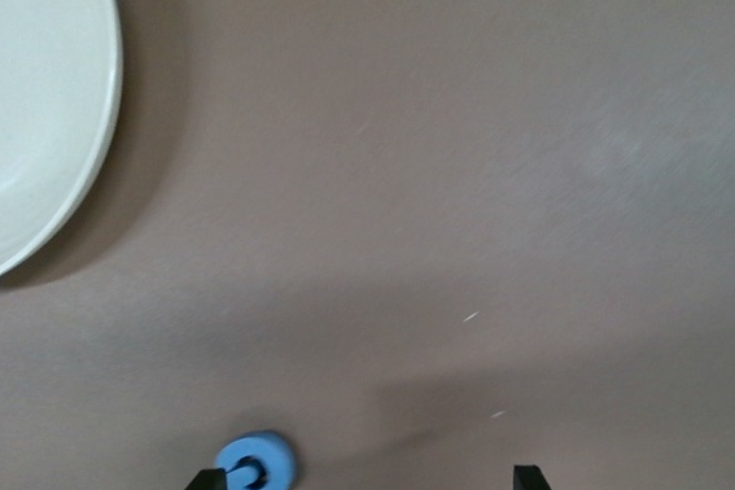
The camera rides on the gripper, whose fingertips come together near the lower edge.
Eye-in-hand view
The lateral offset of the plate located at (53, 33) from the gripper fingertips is 129 millimetres to the left.
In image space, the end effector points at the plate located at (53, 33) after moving up.
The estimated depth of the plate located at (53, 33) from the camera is 200 millimetres.
